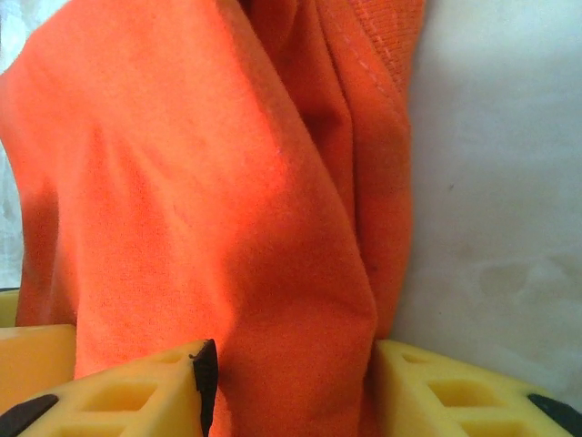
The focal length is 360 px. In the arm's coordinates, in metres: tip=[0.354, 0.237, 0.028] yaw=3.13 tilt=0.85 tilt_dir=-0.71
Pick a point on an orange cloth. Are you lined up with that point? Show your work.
Orange cloth: at (209, 152)
Where the gripper would land if lowered vertically: (293, 357)
Gap right in the picture ≈ -0.008 m
Gap up in the picture ≈ 0.052 m
Picture right, in the arm's axes = (cos(yaw), sin(yaw)) = (cos(3.13), sin(3.13)) = (-1.000, 0.012)
Picture up, in the arm's axes = (-sin(yaw), cos(yaw)) = (-0.012, -1.000)
Move = gap right * picture right + gap up * picture up = -0.008 * (-1.000, 0.012) + 0.052 * (-0.012, -1.000) = (0.007, -0.052) m
Target = tip + move = (0.354, 0.237) + (0.007, -0.052) = (0.361, 0.185) m
Length of the move = sqrt(0.007^2 + (-0.052)^2) = 0.052 m
Lined up (within 0.02 m)? 0.052 >= 0.02, so no
